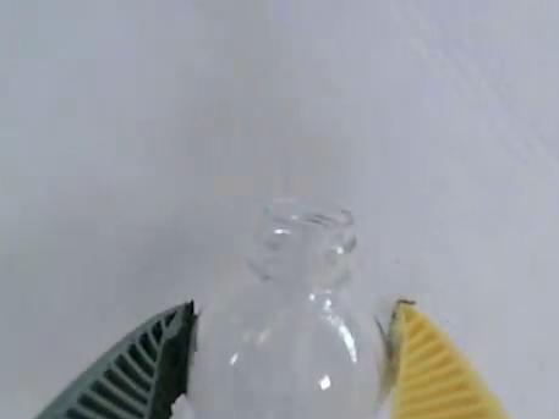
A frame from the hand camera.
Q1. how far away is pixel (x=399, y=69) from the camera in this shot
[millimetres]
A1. Depth: 236mm.

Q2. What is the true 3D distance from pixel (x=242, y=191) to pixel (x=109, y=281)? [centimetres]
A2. They're about 6.3cm apart.

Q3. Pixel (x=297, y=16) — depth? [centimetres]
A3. Estimated at 24.5cm.

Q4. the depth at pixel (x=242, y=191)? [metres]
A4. The depth is 0.219m.

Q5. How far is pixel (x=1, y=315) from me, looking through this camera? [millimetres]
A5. 204mm, roughly.

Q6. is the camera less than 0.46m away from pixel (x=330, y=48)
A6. Yes.

